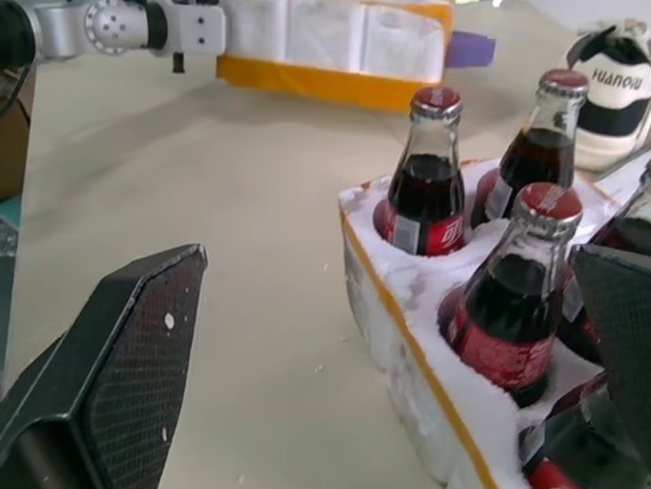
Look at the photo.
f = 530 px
Q1. Point x=494, y=363 and point x=561, y=481: which is further from the camera?
A1. point x=494, y=363

Q2. between point x=199, y=40 and point x=615, y=397 which is further from camera
A2. point x=199, y=40

Q3. Work out how far point x=352, y=32 is from the camera's viewpoint. (in centimetres)
A3. about 54.3 centimetres

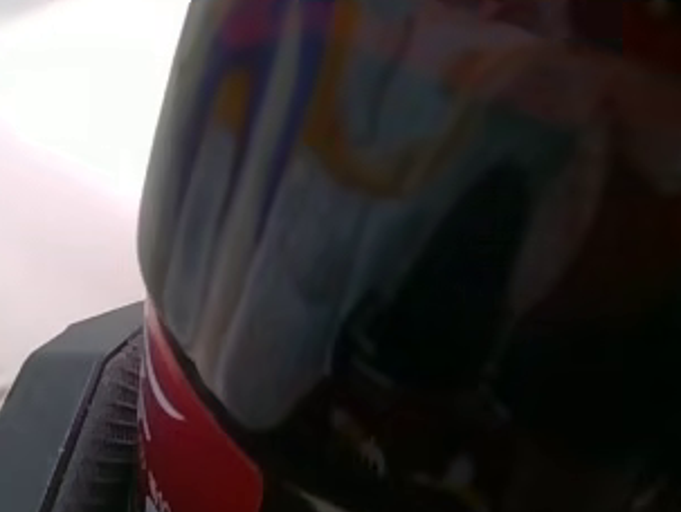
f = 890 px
Q4. Work out how far point x=102, y=398 is from the camera's viewpoint. (in centimetres)
A4. about 7.1 centimetres

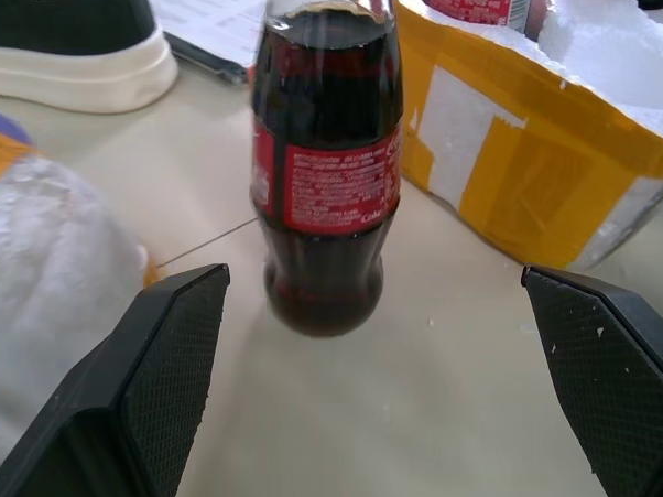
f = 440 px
Q5. Work out how far point x=532, y=73 is from the camera's viewpoint. (in centimetres)
A5. about 16.7 centimetres

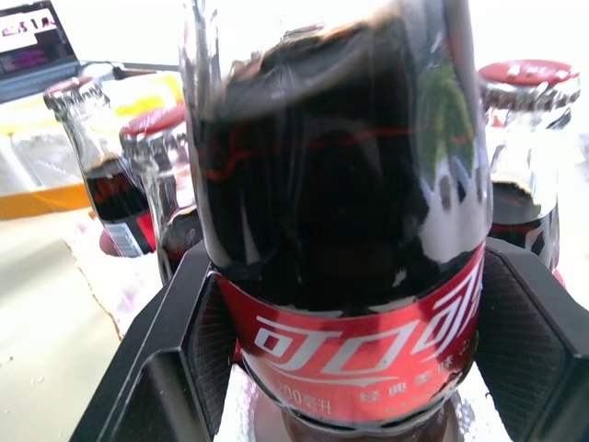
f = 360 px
Q6. Work out how far point x=132, y=262 is from the camera's viewpoint. (in centimetres)
A6. about 21.5 centimetres

